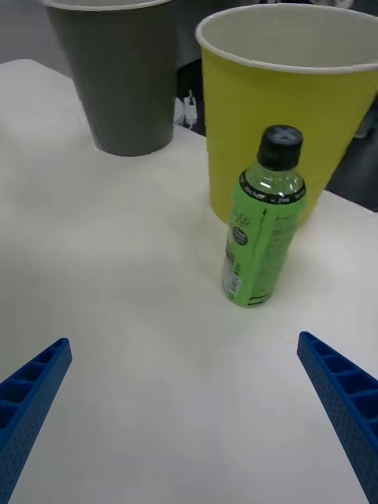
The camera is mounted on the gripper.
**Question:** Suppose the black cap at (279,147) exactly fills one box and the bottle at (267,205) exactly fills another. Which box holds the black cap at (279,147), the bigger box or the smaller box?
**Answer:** the smaller box

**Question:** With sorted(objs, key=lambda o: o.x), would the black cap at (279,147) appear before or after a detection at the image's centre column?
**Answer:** after

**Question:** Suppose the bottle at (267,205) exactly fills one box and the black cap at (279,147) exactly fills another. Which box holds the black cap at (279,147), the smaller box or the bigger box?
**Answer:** the smaller box

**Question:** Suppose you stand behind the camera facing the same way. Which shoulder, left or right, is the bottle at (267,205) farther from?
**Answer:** left

